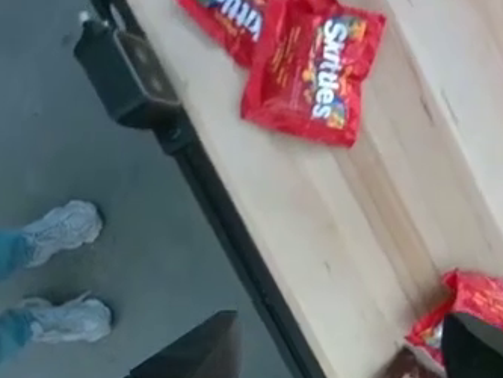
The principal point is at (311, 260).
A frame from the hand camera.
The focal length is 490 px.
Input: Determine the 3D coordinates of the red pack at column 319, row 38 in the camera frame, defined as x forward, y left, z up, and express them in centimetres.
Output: 28.0, -0.6, 12.4
